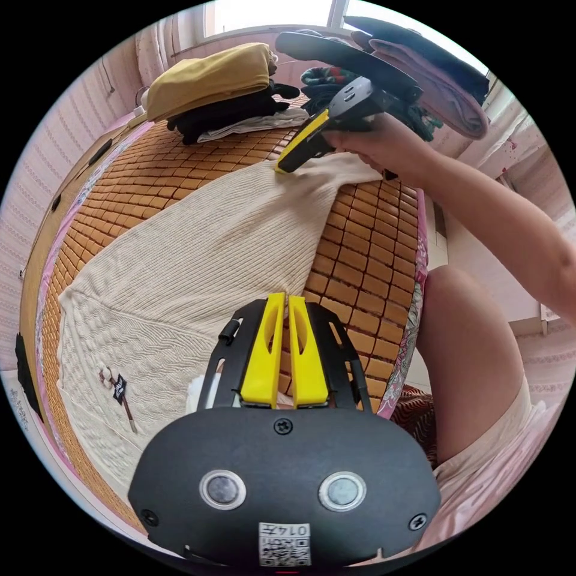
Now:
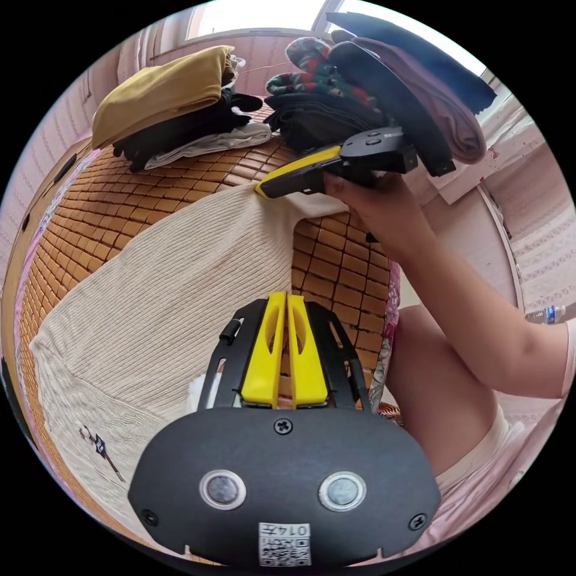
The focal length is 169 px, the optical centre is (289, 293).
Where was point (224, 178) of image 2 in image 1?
[273, 149]
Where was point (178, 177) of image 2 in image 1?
[231, 148]
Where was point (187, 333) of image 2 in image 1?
[245, 255]
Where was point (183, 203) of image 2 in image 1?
[239, 165]
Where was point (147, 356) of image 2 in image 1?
[202, 277]
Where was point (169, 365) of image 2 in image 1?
[224, 283]
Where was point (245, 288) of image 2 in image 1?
[298, 223]
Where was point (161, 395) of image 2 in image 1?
[209, 313]
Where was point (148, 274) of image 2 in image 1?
[210, 212]
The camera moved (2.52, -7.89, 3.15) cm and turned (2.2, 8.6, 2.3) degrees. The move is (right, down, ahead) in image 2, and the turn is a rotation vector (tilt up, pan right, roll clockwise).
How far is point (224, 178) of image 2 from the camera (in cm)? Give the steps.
In image 1: (273, 149)
Lens distortion: too large to triangulate
Estimated depth ~ 22.2 cm
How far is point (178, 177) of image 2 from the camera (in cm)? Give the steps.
In image 1: (231, 148)
Lens distortion: too large to triangulate
Estimated depth ~ 21.0 cm
